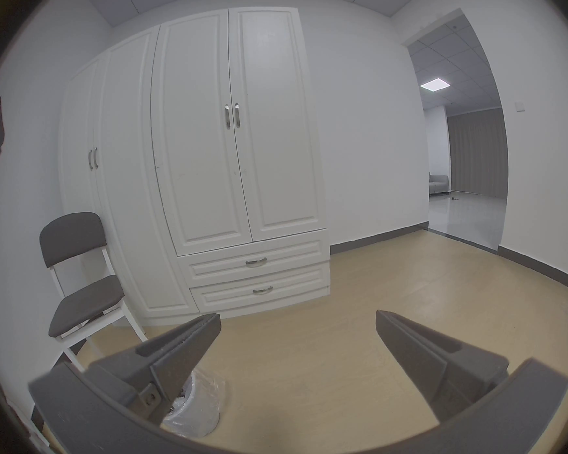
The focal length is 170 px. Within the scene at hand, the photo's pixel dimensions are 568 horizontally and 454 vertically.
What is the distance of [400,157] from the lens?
145.1 cm

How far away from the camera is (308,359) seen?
0.599 metres

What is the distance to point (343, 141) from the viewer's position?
1.325 meters

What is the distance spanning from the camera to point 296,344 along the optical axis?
2.261ft

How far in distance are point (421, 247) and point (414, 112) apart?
1.498m

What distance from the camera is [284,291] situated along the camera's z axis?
929 millimetres

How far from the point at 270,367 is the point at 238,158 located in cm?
92.8

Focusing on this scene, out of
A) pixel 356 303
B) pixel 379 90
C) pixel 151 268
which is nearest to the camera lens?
pixel 151 268

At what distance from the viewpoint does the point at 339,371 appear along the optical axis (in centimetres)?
51.6

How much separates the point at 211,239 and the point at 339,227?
44.54 inches

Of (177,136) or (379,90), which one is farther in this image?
(379,90)

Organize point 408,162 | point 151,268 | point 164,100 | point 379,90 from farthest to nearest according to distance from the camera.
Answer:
point 408,162 → point 379,90 → point 151,268 → point 164,100

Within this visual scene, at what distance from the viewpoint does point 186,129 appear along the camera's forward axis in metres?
0.652

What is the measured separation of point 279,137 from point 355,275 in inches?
41.06

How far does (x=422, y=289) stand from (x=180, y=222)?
143.3 cm

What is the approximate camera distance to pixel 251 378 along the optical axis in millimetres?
541

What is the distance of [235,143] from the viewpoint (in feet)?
2.335

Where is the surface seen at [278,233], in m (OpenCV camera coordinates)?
(-0.027, 0.032, 0.846)

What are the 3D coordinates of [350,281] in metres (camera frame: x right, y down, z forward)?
(0.466, 0.384, 1.099)

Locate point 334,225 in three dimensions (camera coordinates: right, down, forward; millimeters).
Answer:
(462, -19, 1500)

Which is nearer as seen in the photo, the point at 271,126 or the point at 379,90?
the point at 271,126

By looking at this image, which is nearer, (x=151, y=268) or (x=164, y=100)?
(x=164, y=100)

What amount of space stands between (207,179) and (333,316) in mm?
938
